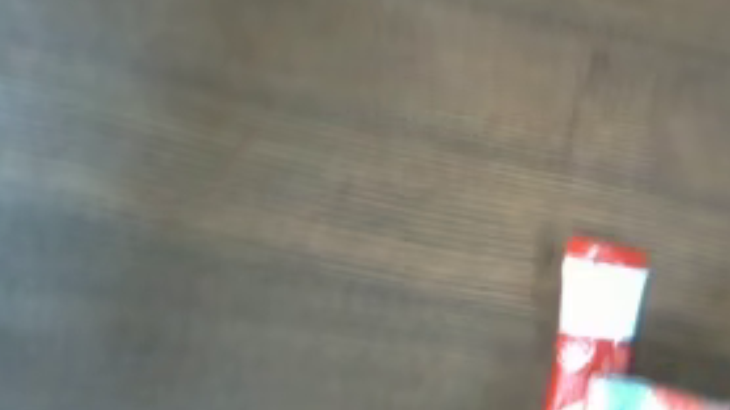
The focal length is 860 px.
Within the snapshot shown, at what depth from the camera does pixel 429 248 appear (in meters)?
0.297

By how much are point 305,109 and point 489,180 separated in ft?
0.225

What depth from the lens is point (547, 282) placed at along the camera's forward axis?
0.300m

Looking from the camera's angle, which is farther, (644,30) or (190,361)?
(644,30)

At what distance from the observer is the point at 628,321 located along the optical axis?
29.6 cm

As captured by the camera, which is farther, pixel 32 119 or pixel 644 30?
pixel 644 30

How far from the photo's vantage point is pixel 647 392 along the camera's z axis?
259mm

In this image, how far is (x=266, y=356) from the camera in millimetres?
290

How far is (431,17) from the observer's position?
303 mm

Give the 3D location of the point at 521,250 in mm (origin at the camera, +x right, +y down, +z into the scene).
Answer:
(56, 16, 300)

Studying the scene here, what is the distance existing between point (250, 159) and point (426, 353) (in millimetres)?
89

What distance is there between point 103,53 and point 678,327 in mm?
221

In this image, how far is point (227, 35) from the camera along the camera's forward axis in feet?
0.972

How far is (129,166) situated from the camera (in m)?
0.291

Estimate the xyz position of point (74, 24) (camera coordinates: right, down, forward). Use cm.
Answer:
(-9.4, -5.9, 29.2)

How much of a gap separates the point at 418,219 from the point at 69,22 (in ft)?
0.432

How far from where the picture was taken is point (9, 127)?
0.288 metres

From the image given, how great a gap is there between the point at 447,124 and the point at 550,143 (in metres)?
0.038

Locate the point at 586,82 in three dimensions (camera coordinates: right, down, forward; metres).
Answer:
(0.082, -0.045, 0.306)

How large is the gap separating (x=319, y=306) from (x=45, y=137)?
0.337 ft
